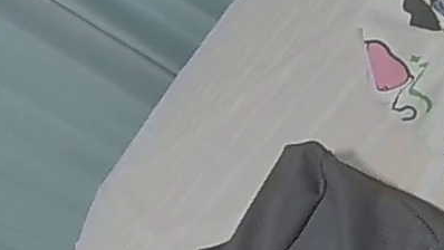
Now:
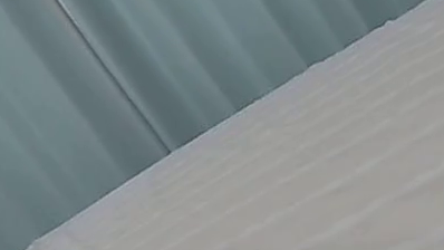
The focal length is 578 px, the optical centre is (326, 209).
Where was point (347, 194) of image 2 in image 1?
[282, 36]
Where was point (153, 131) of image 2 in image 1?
[158, 64]
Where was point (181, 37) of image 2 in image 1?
out of view
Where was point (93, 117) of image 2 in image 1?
[107, 73]
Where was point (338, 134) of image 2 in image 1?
[277, 4]
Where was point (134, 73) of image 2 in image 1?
[126, 23]
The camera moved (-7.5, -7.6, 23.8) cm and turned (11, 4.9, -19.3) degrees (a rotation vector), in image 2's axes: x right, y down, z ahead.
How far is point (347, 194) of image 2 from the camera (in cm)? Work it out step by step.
Match in image 1: (282, 36)
Lens distortion: small
Without the rotation = (282, 36) rotated by (-11, -4.9, 19.3) degrees = (275, 136)
Shift in x = 275 - 347 = -72 px
Pixels from centre = 275 - 326 = -51 px
Depth = (focal length * move right - pixels from centre * move ahead) / shift = (578 * (-7.5) - (-51) * 23.8) / (-72) = (-4335 - (-1213.8)) / (-72) = -3121.2 / (-72) = 43.3 cm
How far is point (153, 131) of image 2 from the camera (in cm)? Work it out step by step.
Match in image 1: (158, 64)
Lens distortion: too large to triangulate
Depth by eye ≈ 145.6 cm
